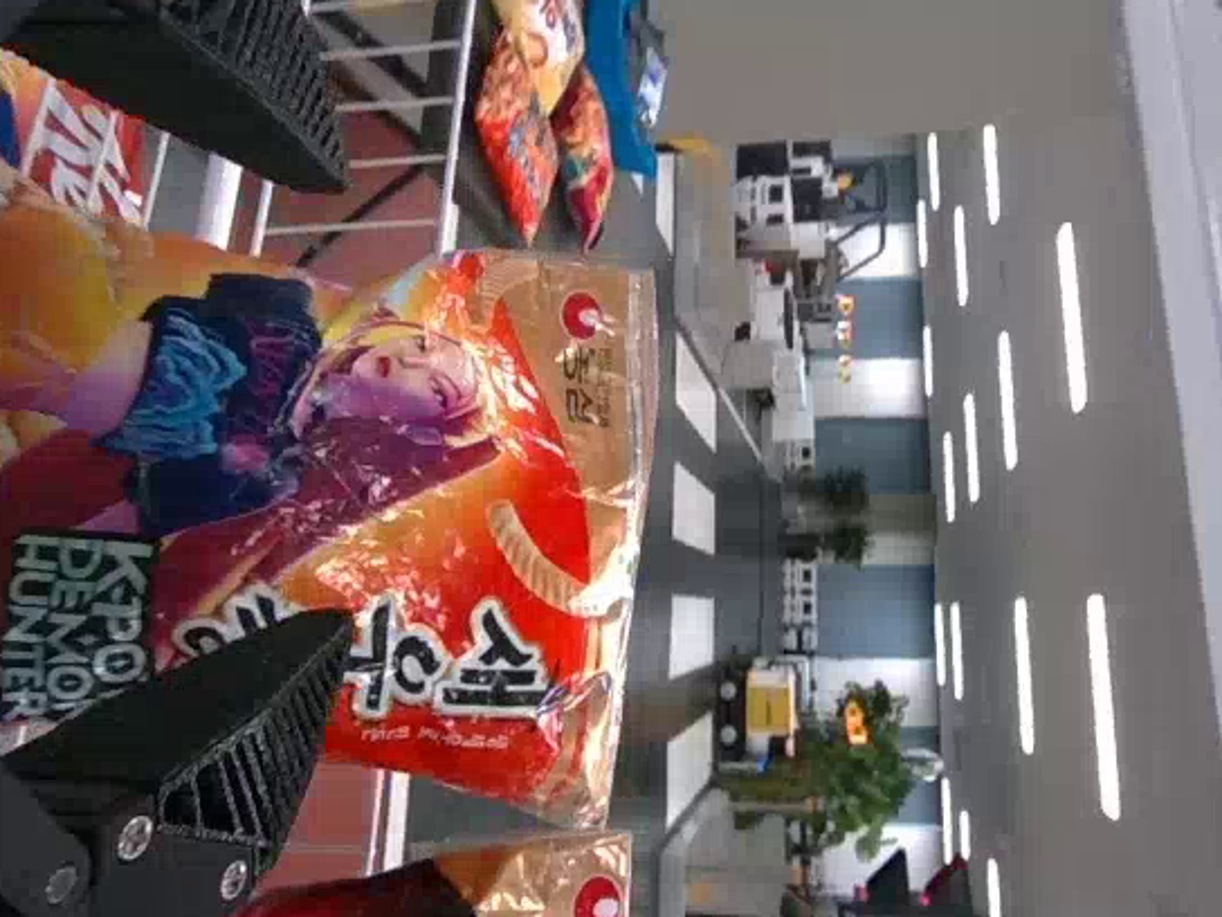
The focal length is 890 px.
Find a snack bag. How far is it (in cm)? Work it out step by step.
Pixel: (412, 452)
Edges: (14, 442), (637, 548)
Size in the image = √((637 - 14)² + (548 - 442)²) = 632 px
True size ≈ 15.8 cm
Depth = focal length · true size / size in the image = 890 · 15.8 / 632 = 22.2 cm
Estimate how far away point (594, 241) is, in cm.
150.1
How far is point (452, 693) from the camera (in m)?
0.225
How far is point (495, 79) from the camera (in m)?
1.049
